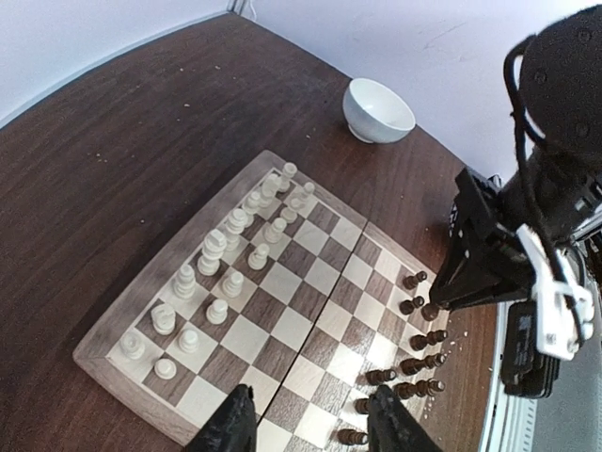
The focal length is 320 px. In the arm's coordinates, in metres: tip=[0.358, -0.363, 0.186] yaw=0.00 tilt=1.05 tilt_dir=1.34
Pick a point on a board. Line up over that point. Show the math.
Board: pixel (314, 320)
Going straight down, the gripper lands at: (232, 408)
Gap right in the image ≈ 0.062 m
Gap up in the image ≈ 0.080 m
Image right, in the arm's axes = (cos(yaw), sin(yaw)) = (cos(0.00), sin(0.00)) = (1.000, 0.000)
Image up, in the arm's axes = (-sin(yaw), cos(yaw)) = (0.000, 1.000)
Move = gap right × image right + gap up × image up = 0.062 × (1.000, 0.000) + 0.080 × (0.000, 1.000) = (0.062, 0.080) m
New position = tip + move = (0.358, -0.363) + (0.062, 0.080) = (0.420, -0.283) m
Length of the move = √(0.062² + 0.080²) = 0.101 m
Lined up already (within 0.02 m)? 0.101 ≥ 0.02, so no
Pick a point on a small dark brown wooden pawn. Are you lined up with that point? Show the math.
Small dark brown wooden pawn: pixel (377, 377)
Going straight down, the gripper lands at: (232, 408)
Gap right in the image ≈ 0.119 m
Gap up in the image ≈ 0.030 m
Image right, in the arm's axes = (cos(yaw), sin(yaw)) = (cos(0.00), sin(0.00)) = (1.000, 0.000)
Image up, in the arm's axes = (-sin(yaw), cos(yaw)) = (0.000, 1.000)
Move = gap right × image right + gap up × image up = 0.119 × (1.000, 0.000) + 0.030 × (0.000, 1.000) = (0.119, 0.030) m
New position = tip + move = (0.358, -0.363) + (0.119, 0.030) = (0.477, -0.333) m
Length of the move = √(0.119² + 0.030²) = 0.123 m
Lined up (within 0.02 m)? 0.123 ≥ 0.02, so no
